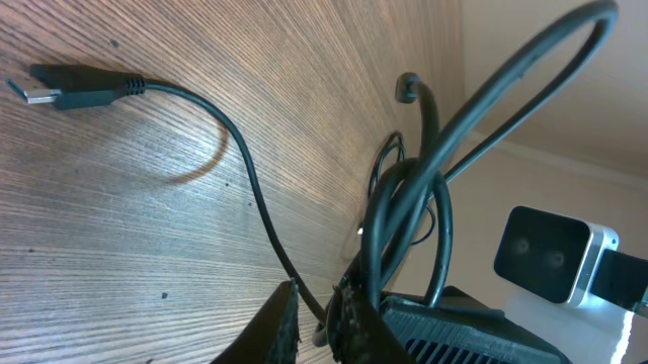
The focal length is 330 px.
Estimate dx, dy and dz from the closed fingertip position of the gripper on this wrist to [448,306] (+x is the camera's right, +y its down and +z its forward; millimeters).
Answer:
(52, 17, 39)

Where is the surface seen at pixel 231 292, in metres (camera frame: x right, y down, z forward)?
(-0.086, 0.101, 0.302)

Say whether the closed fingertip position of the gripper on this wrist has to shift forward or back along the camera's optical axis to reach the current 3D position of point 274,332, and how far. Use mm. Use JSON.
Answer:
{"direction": "back", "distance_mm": 30}

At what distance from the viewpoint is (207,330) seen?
0.958 ft

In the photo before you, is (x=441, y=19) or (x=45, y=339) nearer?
(x=45, y=339)

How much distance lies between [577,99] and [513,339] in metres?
0.66

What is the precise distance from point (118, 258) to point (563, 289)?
0.784ft

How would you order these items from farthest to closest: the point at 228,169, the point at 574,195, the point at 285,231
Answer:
the point at 574,195 > the point at 285,231 > the point at 228,169

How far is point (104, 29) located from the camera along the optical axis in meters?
0.15

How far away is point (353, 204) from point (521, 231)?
29.5 cm

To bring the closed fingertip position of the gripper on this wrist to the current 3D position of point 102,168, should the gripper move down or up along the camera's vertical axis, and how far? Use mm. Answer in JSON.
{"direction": "up", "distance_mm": 41}

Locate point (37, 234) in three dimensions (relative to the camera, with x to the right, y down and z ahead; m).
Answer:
(-0.138, 0.025, 0.157)

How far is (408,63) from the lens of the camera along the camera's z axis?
43.8 cm

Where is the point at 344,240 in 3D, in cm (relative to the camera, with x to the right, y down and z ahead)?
(2.9, 8.3, 48.1)

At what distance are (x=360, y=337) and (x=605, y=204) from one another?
94.4 centimetres

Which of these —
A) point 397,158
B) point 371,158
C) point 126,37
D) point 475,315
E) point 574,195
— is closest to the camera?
point 475,315

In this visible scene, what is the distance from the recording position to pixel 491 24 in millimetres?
536

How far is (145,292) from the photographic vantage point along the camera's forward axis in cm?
22.1

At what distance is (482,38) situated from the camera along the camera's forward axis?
57.6cm

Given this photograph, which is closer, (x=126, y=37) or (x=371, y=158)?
(x=126, y=37)

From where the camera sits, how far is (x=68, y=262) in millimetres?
173

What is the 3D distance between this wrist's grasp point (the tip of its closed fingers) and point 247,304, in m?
0.26

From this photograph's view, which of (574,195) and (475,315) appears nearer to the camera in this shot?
(475,315)

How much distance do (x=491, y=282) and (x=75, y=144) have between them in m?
0.88

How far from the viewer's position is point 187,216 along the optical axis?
0.23 m

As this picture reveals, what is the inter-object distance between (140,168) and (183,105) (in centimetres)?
4.4

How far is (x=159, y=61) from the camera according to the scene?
173 mm
